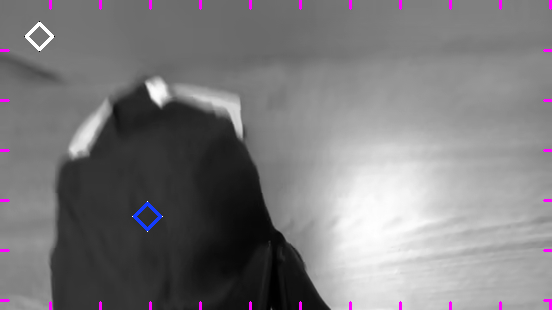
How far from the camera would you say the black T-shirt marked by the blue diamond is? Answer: 38.0 centimeters
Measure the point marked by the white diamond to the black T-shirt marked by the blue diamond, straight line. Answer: 28.0 centimeters
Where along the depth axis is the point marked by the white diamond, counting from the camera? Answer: 36.9 centimeters
